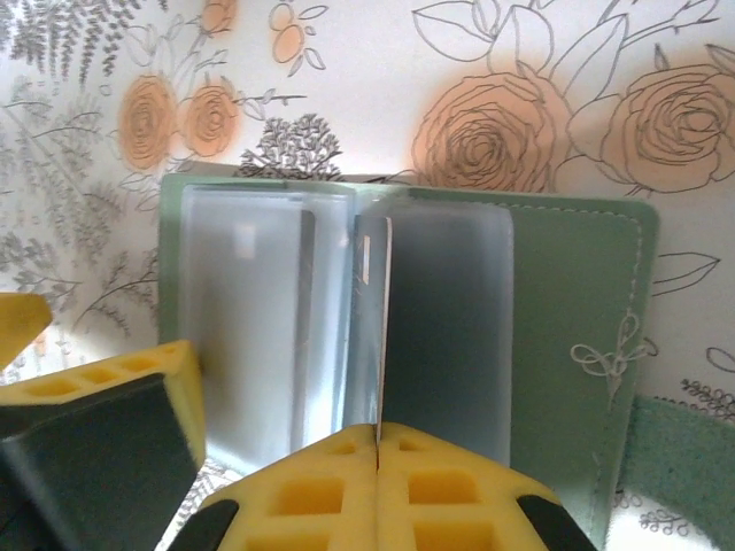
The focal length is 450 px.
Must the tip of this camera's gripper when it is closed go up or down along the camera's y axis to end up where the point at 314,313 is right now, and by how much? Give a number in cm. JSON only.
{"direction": "up", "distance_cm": 2.4}

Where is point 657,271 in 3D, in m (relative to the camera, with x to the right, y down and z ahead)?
(0.061, -0.001, 0.094)

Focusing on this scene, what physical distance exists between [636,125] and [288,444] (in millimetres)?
125

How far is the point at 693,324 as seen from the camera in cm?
9.1

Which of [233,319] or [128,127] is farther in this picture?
[128,127]

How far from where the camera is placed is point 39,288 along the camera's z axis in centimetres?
24.0

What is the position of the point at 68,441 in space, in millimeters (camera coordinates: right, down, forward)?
(-66, 36, 96)

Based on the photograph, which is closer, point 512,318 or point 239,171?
point 512,318

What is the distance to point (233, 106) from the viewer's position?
159 mm

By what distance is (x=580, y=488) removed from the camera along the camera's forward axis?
4.00 inches

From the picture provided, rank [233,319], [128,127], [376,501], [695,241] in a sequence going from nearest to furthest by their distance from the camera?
[376,501], [695,241], [233,319], [128,127]

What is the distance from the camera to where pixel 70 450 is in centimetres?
9.7

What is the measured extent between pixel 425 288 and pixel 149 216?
13.7cm

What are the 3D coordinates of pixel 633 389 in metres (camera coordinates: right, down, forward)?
(0.057, 0.025, 0.096)

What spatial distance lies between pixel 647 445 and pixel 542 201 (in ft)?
0.191

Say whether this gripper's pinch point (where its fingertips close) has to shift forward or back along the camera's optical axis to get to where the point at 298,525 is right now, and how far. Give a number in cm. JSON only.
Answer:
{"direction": "back", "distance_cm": 3.5}

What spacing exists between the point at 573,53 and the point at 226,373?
0.133 metres

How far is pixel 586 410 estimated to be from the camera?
10.0cm

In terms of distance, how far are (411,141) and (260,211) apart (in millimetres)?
49

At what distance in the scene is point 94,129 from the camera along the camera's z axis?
207 millimetres

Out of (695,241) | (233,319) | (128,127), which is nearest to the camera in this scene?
(695,241)

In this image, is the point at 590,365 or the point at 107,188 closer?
the point at 590,365

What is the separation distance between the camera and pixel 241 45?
0.514 feet

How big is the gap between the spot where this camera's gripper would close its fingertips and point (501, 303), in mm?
40

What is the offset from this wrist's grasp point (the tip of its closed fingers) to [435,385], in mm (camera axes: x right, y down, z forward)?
(14, -10, 10)

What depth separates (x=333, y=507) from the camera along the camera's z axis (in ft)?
0.236
